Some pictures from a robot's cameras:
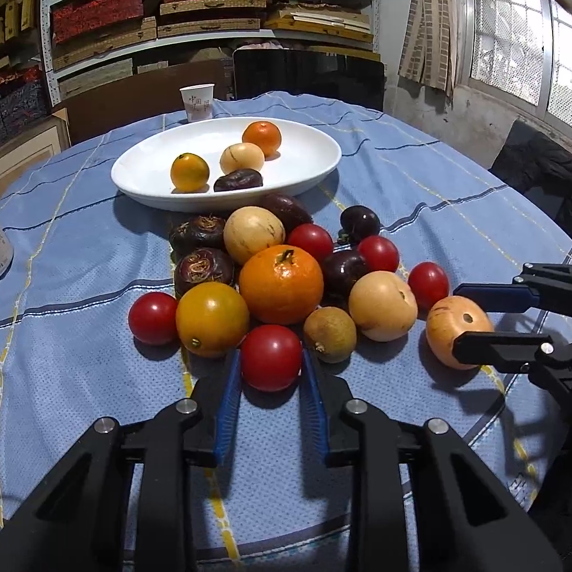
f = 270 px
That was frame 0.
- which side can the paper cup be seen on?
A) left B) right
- A
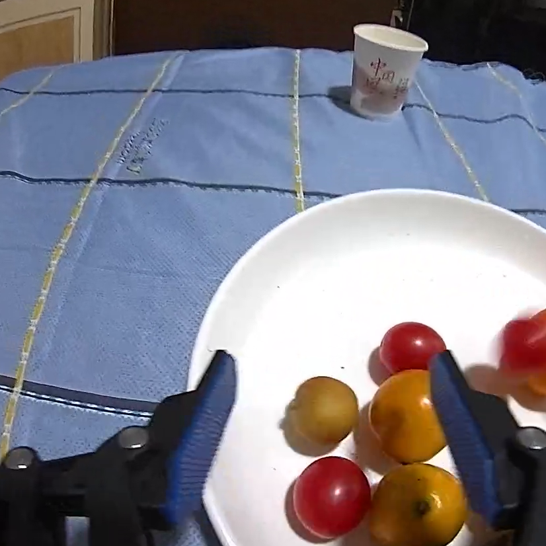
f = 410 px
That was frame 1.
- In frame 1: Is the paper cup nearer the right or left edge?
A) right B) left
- A
